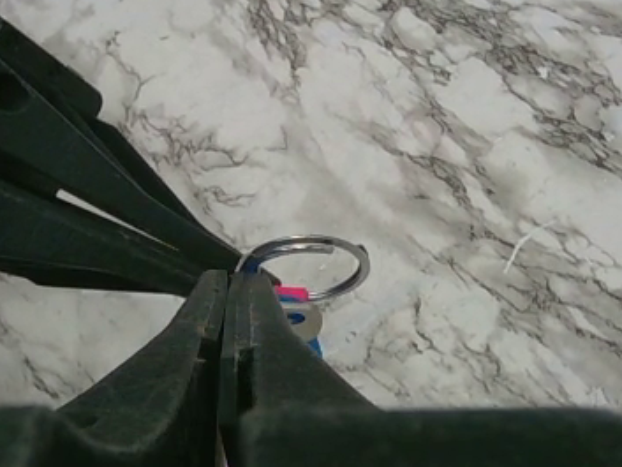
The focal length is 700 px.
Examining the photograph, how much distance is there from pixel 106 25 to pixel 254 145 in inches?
6.08

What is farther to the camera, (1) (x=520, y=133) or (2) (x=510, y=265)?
(1) (x=520, y=133)

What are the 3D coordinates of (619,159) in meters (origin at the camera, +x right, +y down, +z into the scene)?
(0.166, -0.040, 0.383)

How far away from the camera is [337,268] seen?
36.6 cm

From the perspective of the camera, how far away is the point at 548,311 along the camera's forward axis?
1.137ft

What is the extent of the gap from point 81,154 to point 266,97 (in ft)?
0.915

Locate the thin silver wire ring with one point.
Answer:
(307, 240)

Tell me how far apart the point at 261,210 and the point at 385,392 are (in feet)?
0.393

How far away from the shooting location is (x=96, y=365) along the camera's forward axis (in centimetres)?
35.2

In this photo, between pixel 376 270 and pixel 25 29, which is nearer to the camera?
pixel 376 270

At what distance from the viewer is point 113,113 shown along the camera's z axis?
430 millimetres

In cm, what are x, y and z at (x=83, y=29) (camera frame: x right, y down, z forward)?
(-15.9, -14.3, 46.8)

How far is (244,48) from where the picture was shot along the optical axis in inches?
17.55

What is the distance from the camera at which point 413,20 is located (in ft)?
1.456

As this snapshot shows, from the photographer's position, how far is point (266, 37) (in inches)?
17.64

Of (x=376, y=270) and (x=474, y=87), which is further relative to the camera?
(x=474, y=87)

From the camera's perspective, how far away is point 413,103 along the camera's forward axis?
41.2cm
